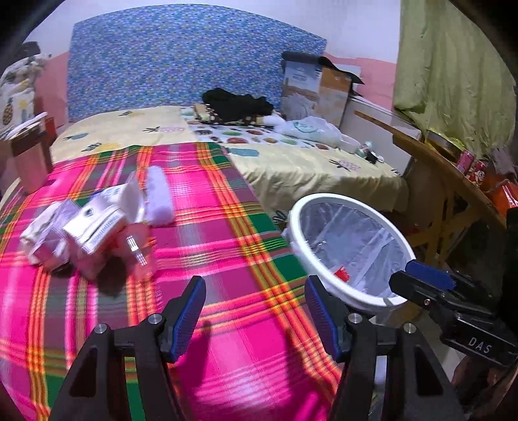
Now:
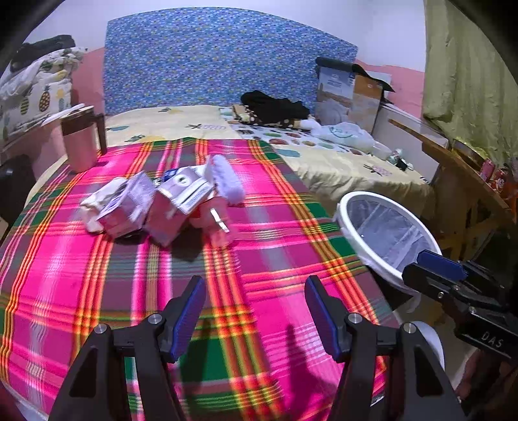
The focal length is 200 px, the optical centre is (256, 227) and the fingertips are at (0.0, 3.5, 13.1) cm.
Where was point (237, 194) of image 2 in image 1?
[165, 213]
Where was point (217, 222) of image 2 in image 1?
[134, 253]
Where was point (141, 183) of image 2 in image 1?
[65, 212]
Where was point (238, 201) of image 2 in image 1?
[168, 220]
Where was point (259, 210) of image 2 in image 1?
[192, 229]
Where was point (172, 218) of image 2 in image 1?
[82, 257]
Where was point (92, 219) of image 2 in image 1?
[30, 252]
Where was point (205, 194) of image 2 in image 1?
[114, 225]
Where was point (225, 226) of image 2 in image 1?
[143, 257]
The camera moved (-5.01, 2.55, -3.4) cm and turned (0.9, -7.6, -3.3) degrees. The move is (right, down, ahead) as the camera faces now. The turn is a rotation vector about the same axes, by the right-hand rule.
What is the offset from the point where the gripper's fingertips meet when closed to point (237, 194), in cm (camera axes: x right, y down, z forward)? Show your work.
Same point in image 1: (165, 213)
Lens distortion: too large to triangulate
Depth by eye ≈ 26.2 cm
Right of the camera = (x - centre x) · depth / focal length = (237 - 256) · 26.2 / 200 = -2.5 cm
Down from the camera = (y - centre y) · depth / focal length = (194 - 227) · 26.2 / 200 = -4.3 cm
From the fingertips = (right, down, depth) - fingertips = (-2.5, -4.3, 26.2) - (0.0, 3.5, 13.1) = (-2.5, -7.8, 13.1) cm
Between the fingers? no
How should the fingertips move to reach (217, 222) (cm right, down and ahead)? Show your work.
Same point in image 1: (134, 253)
Lens distortion: too large to triangulate
Depth by eye ≈ 20.8 cm
Right of the camera ≈ -4.2 cm
Down from the camera ≈ -0.4 cm
From the fingertips = (right, down, depth) - fingertips = (-4.2, -0.4, 20.8) - (0.0, 3.5, 13.1) = (-4.2, -3.9, 7.7) cm
Between the fingers? no
